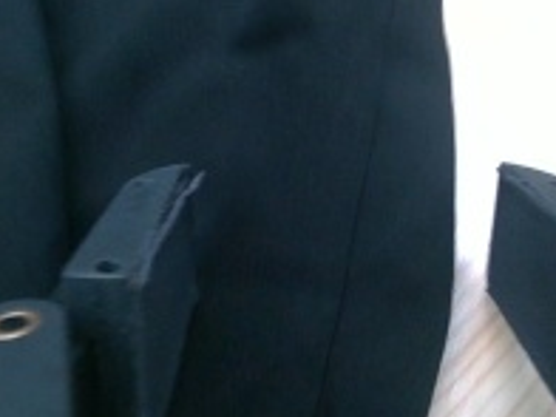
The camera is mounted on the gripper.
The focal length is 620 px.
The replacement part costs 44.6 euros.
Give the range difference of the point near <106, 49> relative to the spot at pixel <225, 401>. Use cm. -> 3.8
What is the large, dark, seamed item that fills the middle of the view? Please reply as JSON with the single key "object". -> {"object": "dark fabric, possibly a garment"}
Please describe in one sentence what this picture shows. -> The picture shows a large expanse of dark fabric with a seam running down it, with dark gripper parts at the left and right edges and a bright, pale area behind on the right.
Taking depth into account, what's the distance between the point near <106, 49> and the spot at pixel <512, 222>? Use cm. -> 9.1
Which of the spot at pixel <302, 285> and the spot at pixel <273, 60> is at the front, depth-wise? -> spot at pixel <302, 285>
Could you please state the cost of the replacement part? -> The replacement part costs 44.6 euros.
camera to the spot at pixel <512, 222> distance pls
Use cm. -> 9.0
